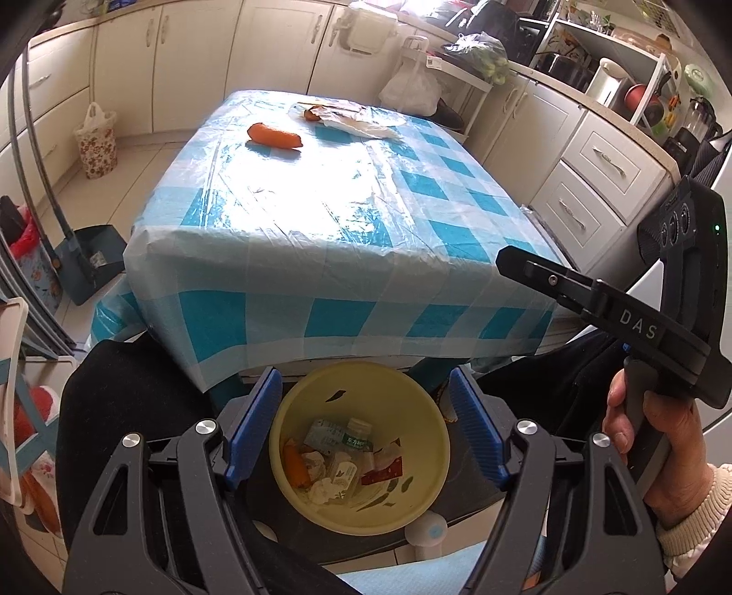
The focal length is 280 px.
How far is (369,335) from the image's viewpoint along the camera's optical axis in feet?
0.95

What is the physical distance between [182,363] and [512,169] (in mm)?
1154

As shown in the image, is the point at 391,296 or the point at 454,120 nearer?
the point at 391,296

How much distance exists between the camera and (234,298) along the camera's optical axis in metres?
0.20

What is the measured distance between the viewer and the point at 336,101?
500mm

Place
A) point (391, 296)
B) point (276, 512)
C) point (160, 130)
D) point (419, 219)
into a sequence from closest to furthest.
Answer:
point (391, 296), point (419, 219), point (276, 512), point (160, 130)

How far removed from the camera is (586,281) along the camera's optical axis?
6.50 inches

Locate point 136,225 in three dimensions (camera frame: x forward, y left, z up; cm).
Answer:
(15.9, 17.5, 5.5)

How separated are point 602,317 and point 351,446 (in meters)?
0.42

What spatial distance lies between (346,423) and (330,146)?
444 mm

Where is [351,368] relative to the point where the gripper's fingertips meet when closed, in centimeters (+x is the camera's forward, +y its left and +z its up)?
(22.4, 1.5, -5.6)

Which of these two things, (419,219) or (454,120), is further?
(454,120)

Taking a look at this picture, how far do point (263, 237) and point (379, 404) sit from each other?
33.0cm

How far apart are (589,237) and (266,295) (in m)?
0.87

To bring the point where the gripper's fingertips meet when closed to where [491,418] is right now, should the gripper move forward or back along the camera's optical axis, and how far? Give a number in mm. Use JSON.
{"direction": "back", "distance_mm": 51}

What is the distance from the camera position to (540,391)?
351 millimetres

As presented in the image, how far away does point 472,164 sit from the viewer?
0.47 meters

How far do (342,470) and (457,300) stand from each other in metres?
0.34

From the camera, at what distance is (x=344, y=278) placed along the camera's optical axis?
21.6 centimetres

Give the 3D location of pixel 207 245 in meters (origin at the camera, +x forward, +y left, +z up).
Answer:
(0.172, 0.109, 0.036)

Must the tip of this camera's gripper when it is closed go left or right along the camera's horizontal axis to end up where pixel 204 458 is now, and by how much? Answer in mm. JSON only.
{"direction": "left", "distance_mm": 43}

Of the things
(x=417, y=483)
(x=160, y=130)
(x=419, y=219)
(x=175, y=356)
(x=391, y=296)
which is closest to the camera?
(x=175, y=356)

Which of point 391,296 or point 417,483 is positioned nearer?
point 391,296

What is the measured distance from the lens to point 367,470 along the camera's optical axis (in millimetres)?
432

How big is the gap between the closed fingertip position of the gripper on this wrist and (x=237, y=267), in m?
0.12

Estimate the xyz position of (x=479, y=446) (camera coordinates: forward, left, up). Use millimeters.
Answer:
(80, -39, -51)

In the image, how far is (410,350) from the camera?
321 millimetres
